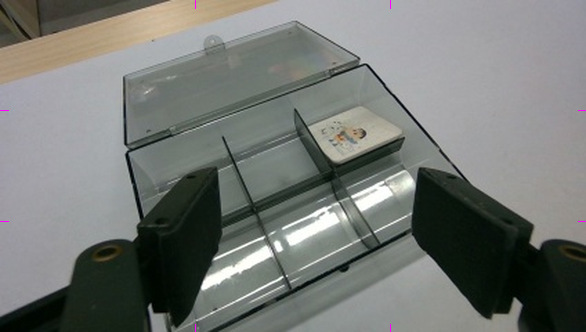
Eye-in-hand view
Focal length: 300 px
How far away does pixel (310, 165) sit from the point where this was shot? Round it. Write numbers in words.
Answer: Twenty-three centimetres.
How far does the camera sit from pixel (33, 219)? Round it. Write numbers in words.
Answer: Twenty-two centimetres.
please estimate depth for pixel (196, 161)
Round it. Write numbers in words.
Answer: Twenty-three centimetres.
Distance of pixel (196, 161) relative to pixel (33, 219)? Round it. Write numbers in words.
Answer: Twelve centimetres.
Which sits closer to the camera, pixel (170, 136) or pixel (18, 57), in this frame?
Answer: Pixel (170, 136).
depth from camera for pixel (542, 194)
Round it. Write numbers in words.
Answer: Twenty-two centimetres.
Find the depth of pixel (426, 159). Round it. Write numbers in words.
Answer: Twenty centimetres.
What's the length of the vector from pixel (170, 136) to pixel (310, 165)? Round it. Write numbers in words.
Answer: Ten centimetres.
